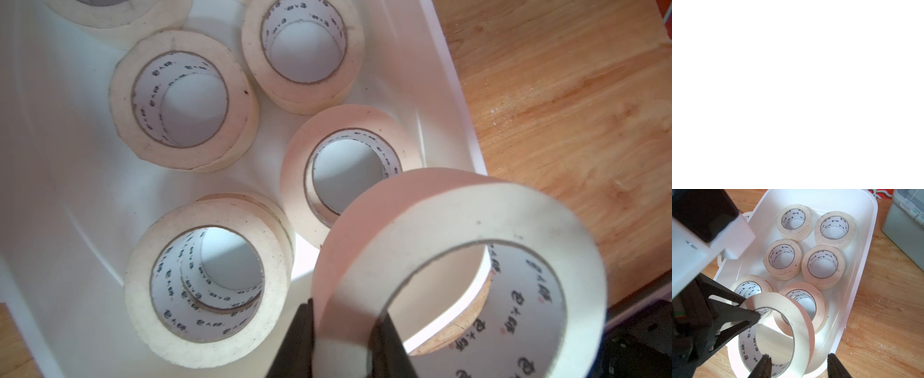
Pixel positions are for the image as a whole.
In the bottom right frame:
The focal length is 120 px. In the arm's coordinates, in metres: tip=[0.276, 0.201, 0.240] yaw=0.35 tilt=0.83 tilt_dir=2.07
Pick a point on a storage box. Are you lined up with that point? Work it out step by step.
Storage box: at (869, 234)
Going straight down, the gripper lands at: (805, 354)
Error right in the image: about 0.137 m
Error up in the image: about 0.221 m
Image right, in the arm's axes = (cos(yaw), sin(yaw)) = (cos(0.35), sin(0.35)) = (0.939, 0.343)
Image up, in the arm's axes = (-sin(yaw), cos(yaw)) = (-0.343, 0.939)
Move = error right * image right + error up * image up = 0.137 * (0.939, 0.343) + 0.221 * (-0.343, 0.939) = (0.053, 0.255) m
Goal = tip + move = (0.276, 0.201) + (0.053, 0.255) = (0.329, 0.456) m
Distance to move = sqrt(0.053^2 + 0.255^2) = 0.260 m
Lined up (within 0.02 m)? 0.260 >= 0.02, so no
